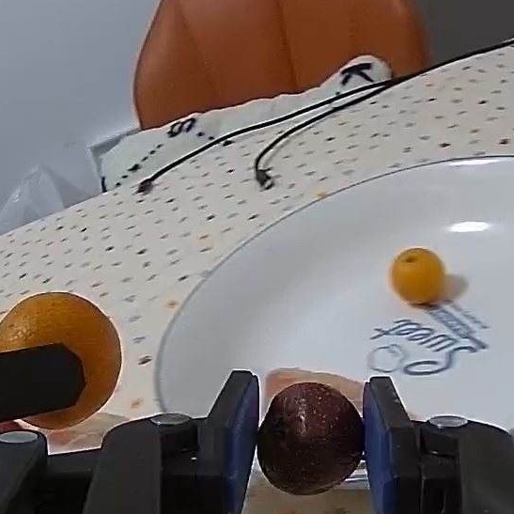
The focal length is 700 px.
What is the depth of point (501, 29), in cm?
182.2
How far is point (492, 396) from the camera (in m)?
0.247
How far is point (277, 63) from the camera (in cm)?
105.5
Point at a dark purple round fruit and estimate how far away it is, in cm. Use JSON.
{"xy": [313, 429], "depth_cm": 12.1}
